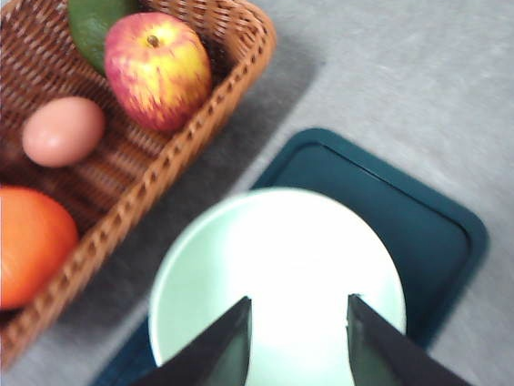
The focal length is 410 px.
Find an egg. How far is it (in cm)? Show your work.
Position in the image: (61, 133)
Opposite edges: (28, 155), (99, 108)
Size in the image = sqrt((99 - 28)^2 + (155 - 108)^2) = 85 px
Actual size ≈ 5.7 cm
Depth = focal length * actual size / size in the image = 410 * 5.7 / 85 = 27.5 cm
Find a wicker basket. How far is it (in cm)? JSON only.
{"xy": [110, 188], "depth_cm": 30.5}
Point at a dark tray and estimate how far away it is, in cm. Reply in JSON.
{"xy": [435, 240], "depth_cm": 27.9}
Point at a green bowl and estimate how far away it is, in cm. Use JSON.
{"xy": [287, 248], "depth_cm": 25.8}
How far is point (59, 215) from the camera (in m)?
0.264
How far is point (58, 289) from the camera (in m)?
0.215
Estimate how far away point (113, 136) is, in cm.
32.0
